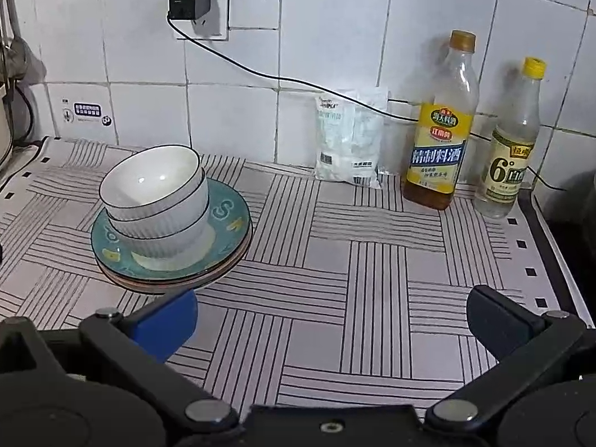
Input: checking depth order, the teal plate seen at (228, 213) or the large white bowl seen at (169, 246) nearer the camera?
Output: The large white bowl.
